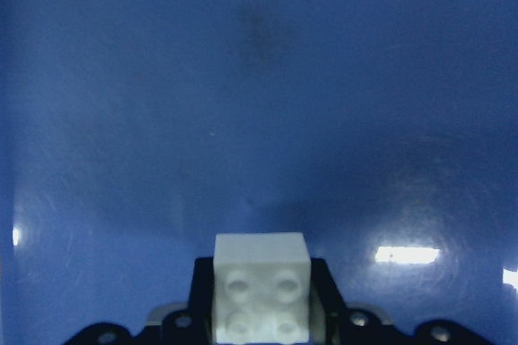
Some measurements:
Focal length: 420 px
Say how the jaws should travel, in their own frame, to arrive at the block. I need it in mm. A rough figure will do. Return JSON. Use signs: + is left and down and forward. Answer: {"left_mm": 2, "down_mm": -14, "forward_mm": -22}
